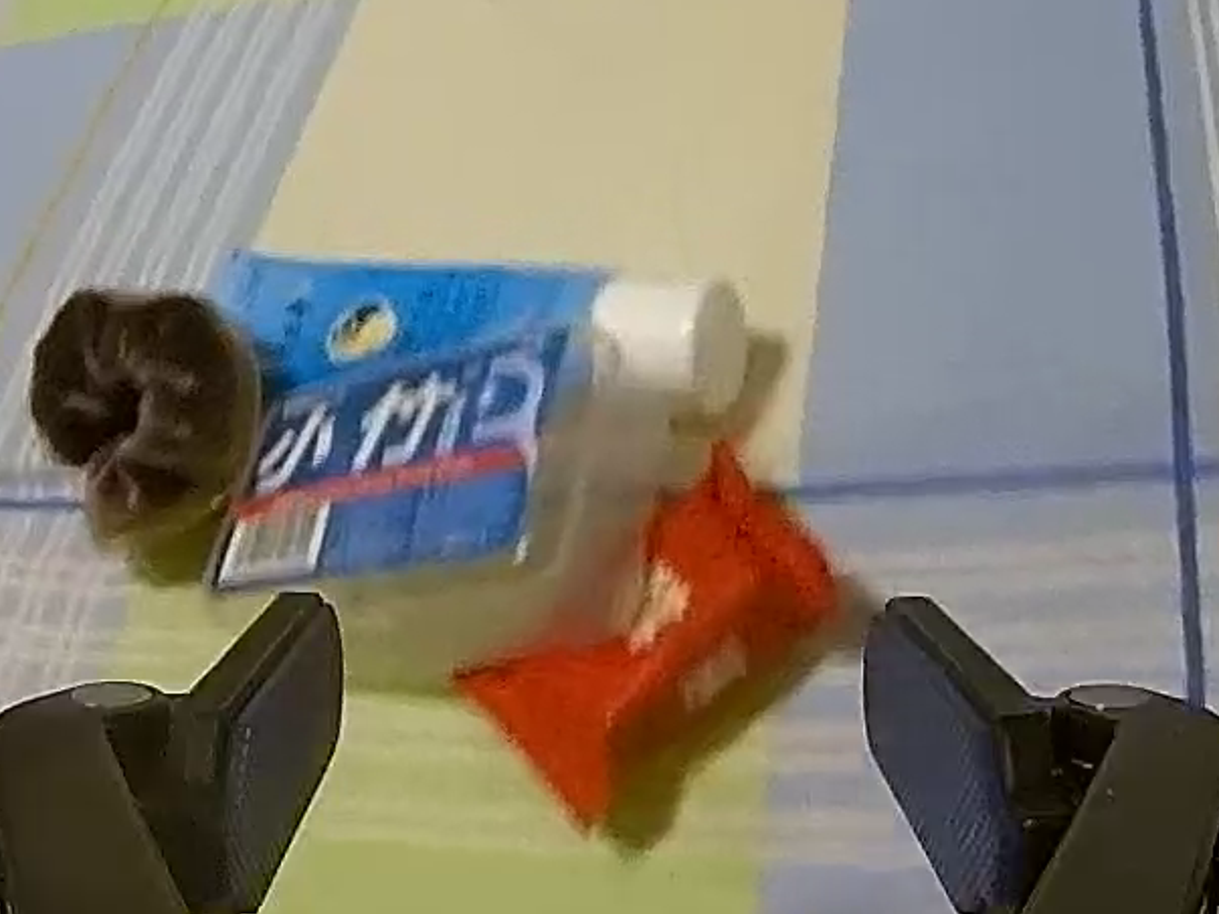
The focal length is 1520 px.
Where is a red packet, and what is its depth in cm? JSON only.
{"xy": [742, 587], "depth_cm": 25.9}
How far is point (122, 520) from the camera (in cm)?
31.0
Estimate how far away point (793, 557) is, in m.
0.263
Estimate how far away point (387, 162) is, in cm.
39.0
